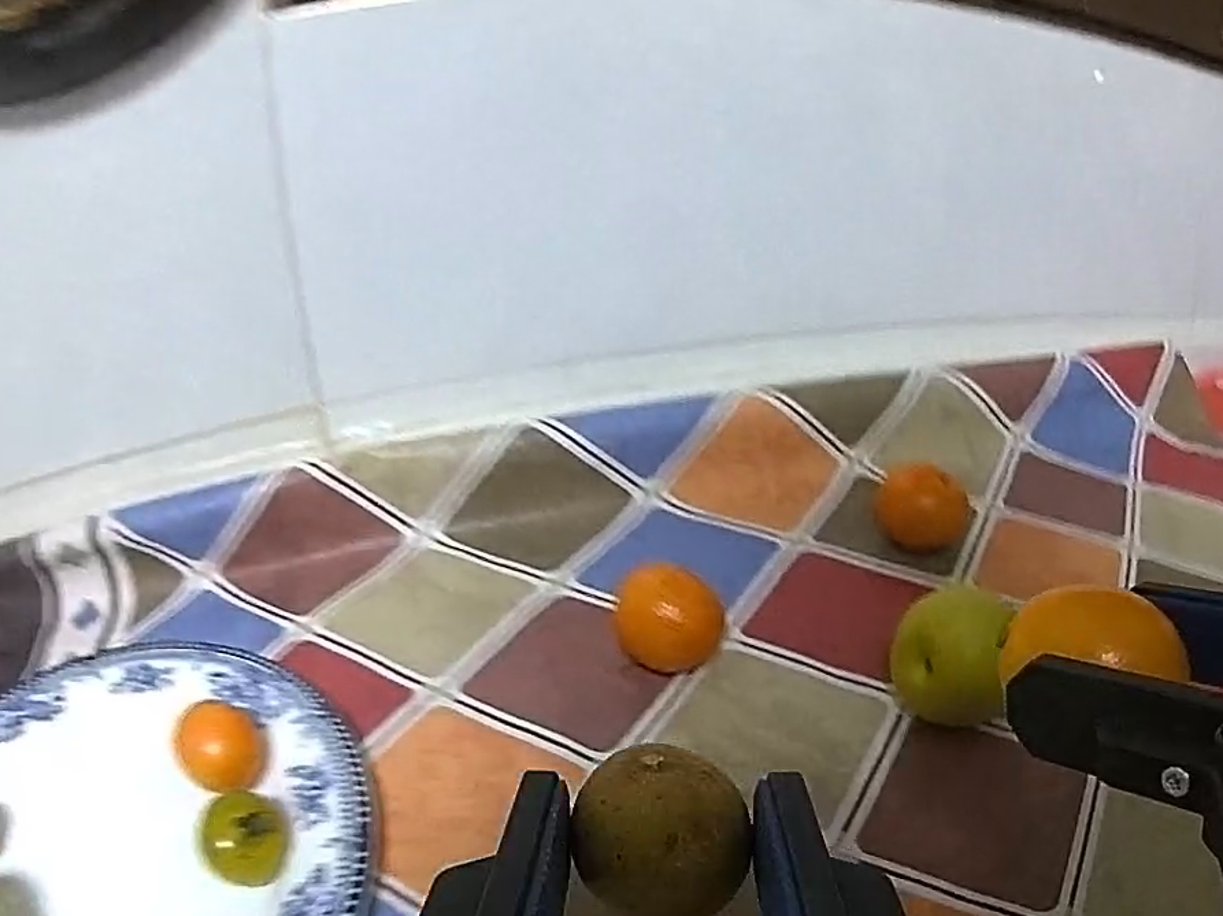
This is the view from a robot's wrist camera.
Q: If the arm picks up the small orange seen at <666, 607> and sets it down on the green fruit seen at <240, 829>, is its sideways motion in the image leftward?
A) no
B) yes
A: B) yes
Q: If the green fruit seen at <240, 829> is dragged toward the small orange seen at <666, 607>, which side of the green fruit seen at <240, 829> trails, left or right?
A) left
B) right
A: A) left
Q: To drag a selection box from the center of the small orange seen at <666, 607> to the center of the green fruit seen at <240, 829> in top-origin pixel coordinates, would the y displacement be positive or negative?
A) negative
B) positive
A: B) positive
